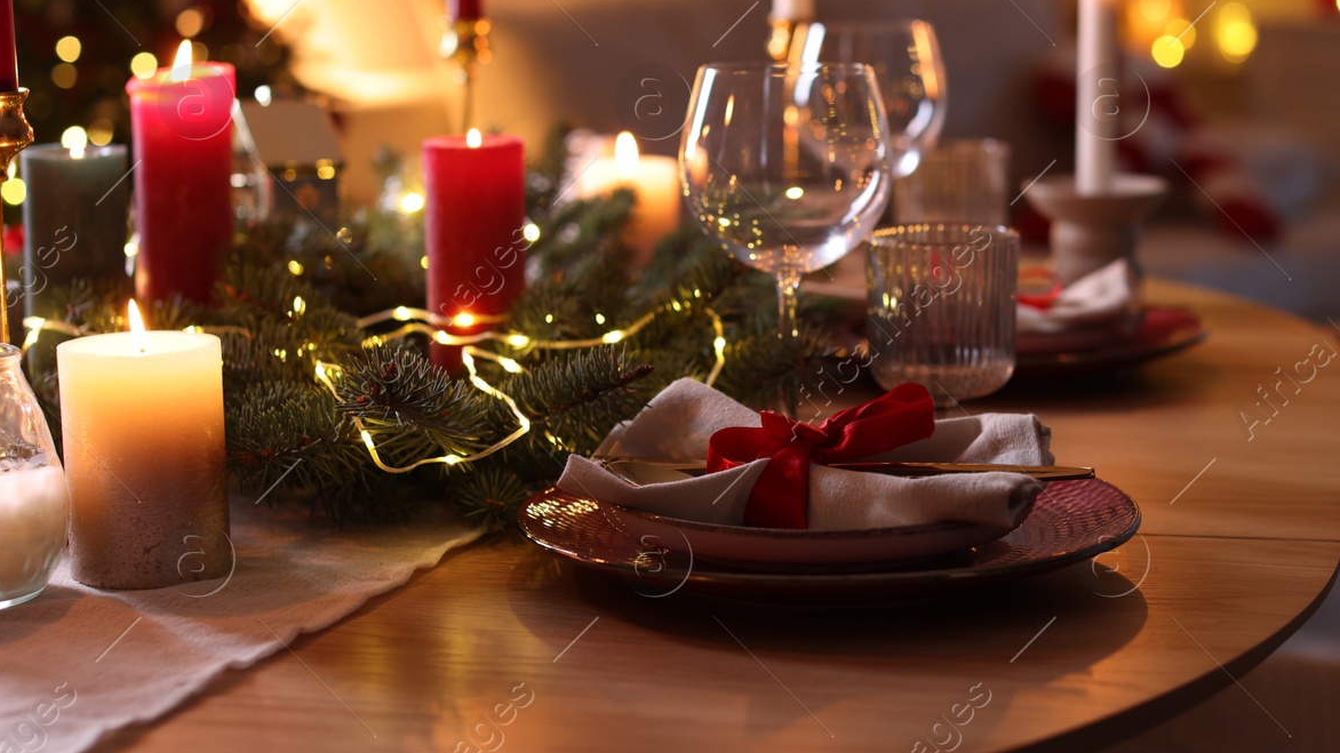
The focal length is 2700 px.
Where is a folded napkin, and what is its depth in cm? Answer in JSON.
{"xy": [819, 483], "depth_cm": 120.9}
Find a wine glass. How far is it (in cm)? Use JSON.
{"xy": [787, 166], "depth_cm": 136.8}
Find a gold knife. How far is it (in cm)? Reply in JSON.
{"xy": [879, 470], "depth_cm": 124.4}
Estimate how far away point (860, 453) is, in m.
1.243
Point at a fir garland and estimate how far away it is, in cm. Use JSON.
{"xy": [430, 406], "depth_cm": 128.8}
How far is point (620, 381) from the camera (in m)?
1.345
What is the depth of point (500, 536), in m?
1.305
